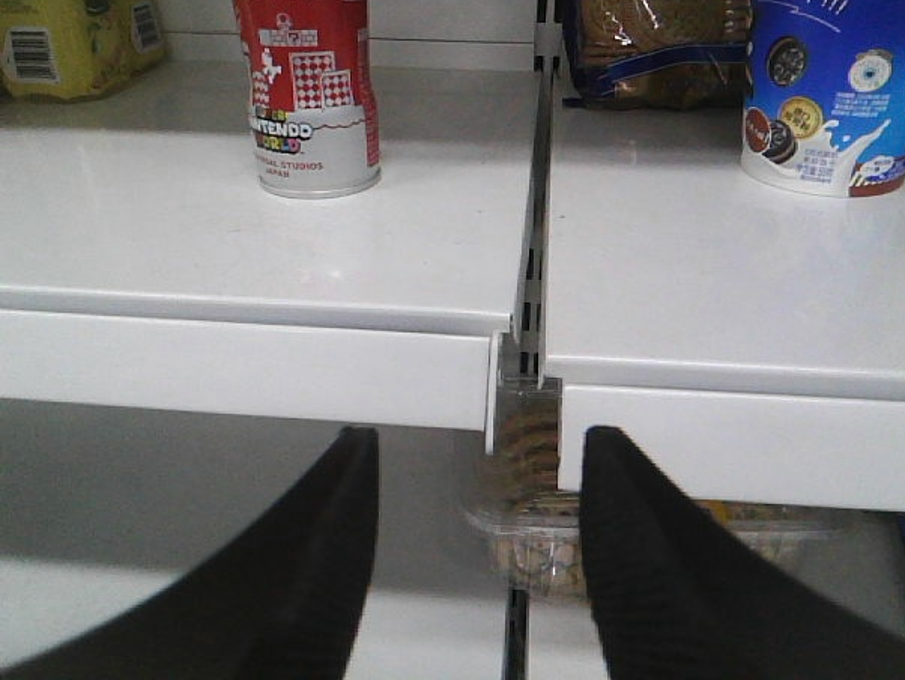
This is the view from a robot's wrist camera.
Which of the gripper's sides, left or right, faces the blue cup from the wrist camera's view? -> Right
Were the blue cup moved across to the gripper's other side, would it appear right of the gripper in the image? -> No
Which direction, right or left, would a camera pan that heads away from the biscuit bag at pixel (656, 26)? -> Left
